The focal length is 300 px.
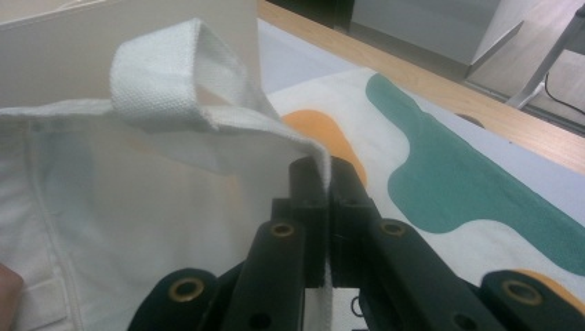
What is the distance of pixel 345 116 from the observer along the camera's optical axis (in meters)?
0.269

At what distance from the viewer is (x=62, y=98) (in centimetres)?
22.8

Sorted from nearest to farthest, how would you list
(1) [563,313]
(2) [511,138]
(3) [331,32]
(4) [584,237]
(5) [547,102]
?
(1) [563,313] → (4) [584,237] → (2) [511,138] → (3) [331,32] → (5) [547,102]

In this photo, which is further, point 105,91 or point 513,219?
point 105,91

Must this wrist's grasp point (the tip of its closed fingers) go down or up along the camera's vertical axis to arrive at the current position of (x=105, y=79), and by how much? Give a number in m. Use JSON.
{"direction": "up", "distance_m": 0.076}

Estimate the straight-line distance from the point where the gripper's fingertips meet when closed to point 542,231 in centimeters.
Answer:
17.4

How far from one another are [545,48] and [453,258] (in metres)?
2.298

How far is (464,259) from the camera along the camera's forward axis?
19.6 centimetres

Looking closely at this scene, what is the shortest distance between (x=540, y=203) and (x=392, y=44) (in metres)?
1.755

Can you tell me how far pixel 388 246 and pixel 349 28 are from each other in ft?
6.857

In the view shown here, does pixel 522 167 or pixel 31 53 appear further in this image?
pixel 522 167

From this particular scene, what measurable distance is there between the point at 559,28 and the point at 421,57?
1.175 m

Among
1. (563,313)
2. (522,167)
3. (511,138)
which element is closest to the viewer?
(563,313)

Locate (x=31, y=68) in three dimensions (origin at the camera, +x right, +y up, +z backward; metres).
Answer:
(-0.180, 0.067, -0.205)

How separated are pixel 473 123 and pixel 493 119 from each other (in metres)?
0.032

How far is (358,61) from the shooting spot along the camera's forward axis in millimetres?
470

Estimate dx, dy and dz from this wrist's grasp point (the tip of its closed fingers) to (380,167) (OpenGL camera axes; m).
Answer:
(0.062, 0.005, -0.127)

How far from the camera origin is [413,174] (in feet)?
0.763

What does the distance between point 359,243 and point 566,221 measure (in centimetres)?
19.2

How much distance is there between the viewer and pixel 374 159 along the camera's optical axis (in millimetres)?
244

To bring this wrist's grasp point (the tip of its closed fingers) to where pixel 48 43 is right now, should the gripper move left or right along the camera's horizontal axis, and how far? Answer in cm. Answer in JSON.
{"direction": "left", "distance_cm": 17.6}

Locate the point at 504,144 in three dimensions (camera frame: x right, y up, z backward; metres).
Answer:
(0.228, 0.023, -0.320)

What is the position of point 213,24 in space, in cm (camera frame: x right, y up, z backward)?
(-7.4, 13.2, -28.0)

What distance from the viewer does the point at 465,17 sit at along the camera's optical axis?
144.5 cm

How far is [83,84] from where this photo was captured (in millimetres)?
232

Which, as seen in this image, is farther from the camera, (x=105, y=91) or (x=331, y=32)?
(x=331, y=32)

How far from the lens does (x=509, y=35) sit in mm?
1849
